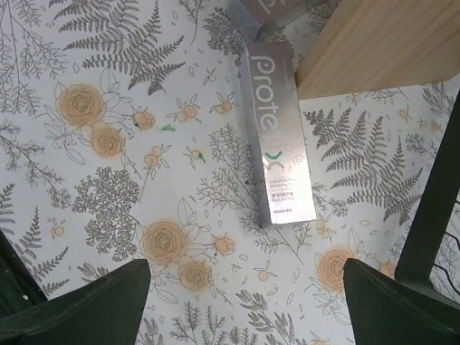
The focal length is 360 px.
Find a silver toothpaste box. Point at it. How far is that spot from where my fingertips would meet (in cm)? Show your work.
Where the fingertips would meet: pixel (245, 267), depth ~ 14.9 cm
Silver toothpaste box: pixel (267, 74), depth ~ 32.2 cm
Forward = object depth - fingertip depth = 32.2 - 14.9 = 17.3 cm
Right of the fingertips ~ 1.9 cm
Down from the fingertips ~ -15.2 cm
Total distance = sqrt(forward**2 + right**2 + down**2) = sqrt(17.3**2 + 1.9**2 + (-15.2)**2) = 23.1 cm
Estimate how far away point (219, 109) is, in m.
0.349
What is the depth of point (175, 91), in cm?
34.2
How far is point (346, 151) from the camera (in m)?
0.372
